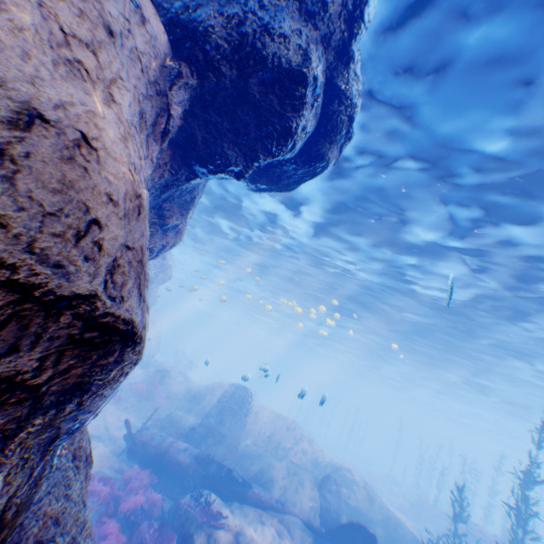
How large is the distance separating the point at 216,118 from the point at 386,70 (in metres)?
5.20

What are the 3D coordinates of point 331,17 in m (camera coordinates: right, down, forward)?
(0.85, -3.68, 3.94)

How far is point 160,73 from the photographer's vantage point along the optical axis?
327 cm

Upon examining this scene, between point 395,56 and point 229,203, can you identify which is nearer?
point 395,56

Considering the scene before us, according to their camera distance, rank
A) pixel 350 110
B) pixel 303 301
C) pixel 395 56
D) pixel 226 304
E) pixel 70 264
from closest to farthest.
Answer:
1. pixel 70 264
2. pixel 350 110
3. pixel 395 56
4. pixel 303 301
5. pixel 226 304

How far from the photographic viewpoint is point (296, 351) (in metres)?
62.1

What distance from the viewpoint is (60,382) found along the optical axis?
5.32 ft

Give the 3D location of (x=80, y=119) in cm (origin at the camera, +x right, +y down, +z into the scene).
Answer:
(-117, -93, 166)

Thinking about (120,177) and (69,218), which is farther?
(120,177)

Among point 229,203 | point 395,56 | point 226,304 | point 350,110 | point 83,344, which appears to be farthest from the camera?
point 226,304

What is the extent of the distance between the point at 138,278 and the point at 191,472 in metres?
12.6

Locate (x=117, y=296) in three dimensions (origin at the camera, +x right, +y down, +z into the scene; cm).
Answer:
(-101, 16, 178)

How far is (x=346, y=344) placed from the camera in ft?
113

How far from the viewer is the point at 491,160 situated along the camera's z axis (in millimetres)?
7500

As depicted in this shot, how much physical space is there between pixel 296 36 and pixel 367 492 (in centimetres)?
1852

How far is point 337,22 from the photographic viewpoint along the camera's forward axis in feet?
13.2

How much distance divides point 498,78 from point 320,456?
18.6 meters

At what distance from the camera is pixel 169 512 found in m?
10.3

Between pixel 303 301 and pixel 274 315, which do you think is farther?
pixel 274 315

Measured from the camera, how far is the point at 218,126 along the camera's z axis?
4285 mm

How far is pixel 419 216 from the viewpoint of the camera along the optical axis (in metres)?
10.4

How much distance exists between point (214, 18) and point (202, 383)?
2271cm

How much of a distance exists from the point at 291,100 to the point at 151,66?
1951 millimetres
